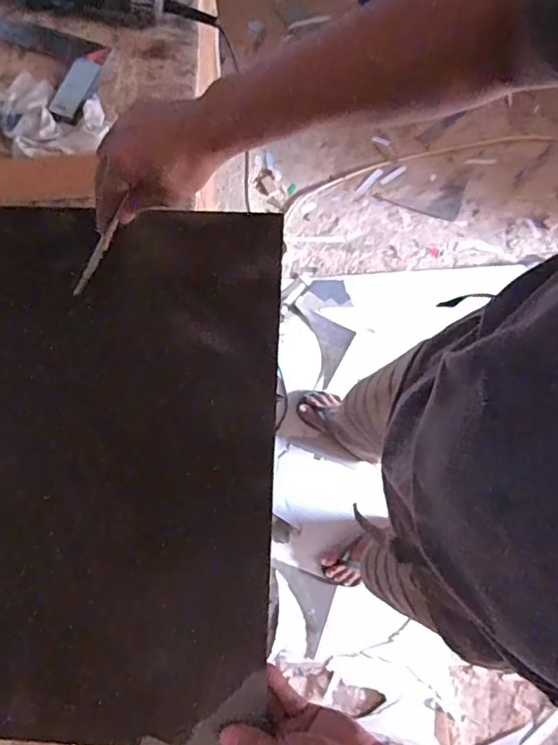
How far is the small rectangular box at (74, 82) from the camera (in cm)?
68.8
